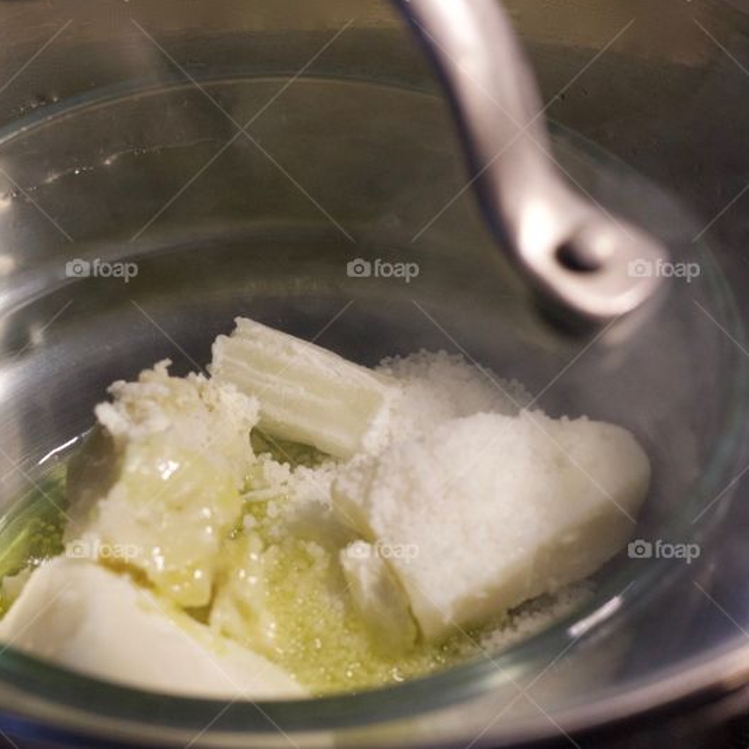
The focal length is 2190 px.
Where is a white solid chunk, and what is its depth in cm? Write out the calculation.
Position in the image: (131, 635)
Edges: (18, 599), (305, 694)
Size in pixels = sqrt((305 - 18)**2 + (694 - 599)**2) = 302 px
Actual size ~ 4.3 cm
Depth = focal length * actual size / size in pixels = 2190 * 4.3 / 302 = 31.2 cm
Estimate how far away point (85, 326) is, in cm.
39.7
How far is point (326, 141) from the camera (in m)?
0.387
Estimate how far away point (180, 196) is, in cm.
39.7
